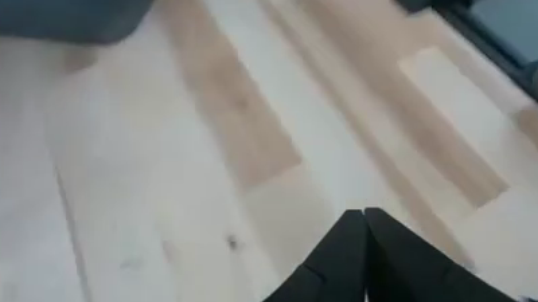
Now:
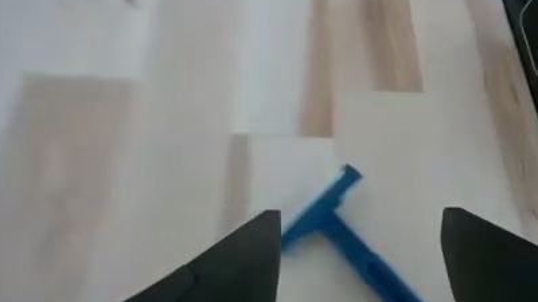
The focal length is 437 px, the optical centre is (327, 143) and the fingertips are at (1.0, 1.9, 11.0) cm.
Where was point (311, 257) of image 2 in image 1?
out of view
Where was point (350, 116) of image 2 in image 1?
[477, 244]
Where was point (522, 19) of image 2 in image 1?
out of view
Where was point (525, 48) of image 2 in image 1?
out of view
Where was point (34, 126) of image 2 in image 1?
out of view
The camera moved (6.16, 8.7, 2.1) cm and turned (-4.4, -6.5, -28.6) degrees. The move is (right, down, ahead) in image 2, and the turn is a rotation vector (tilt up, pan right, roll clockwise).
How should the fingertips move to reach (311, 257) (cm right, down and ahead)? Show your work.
In image 1: out of view, so can't triangulate
Depth ≈ 17.6 cm
Right of the camera = (x − centre x) × depth ÷ focal length = (311 − 327) × 17.6 ÷ 437 = -0.6 cm
Down from the camera = (y − centre y) × depth ÷ focal length = (257 − 143) × 17.6 ÷ 437 = 4.6 cm
Offset = (right, down, depth) − fingertips = (-0.6, 4.6, 17.6) − (1.0, 1.9, 11.0) = (-1.6, 2.7, 6.6) cm
Would closing now pinch that exact spot? no
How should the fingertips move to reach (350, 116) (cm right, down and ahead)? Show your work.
In image 1: (477, 244)
Lens distortion: small
Without the rotation = (477, 244) rotated by (4.4, 6.5, 28.6) degrees = (468, 286)
Disparity in y = 286 − 116 = 170 px
Pixels from centre = 286 − 143 = 143 px
Depth = (focal length × move down − pixels from centre × move ahead) ÷ disparity = (437 × 8.7 − 143 × 2.1) ÷ 170 = (3801.9 − 300.3) ÷ 170 = 3501.6 ÷ 170 = 20.6 cm
Right of the camera = (x − centre x) × depth ÷ focal length = (350 − 327) × 20.6 ÷ 437 = 1.1 cm
Down from the camera = (y − centre y) × depth ÷ focal length = (116 − 143) × 20.6 ÷ 437 = -1.3 cm
Offset = (right, down, depth) − fingertips = (1.1, -1.3, 20.6) − (1.0, 1.9, 11.0) = (0.1, -3.2, 9.6) cm
Would closing now pinch that exact spot? no
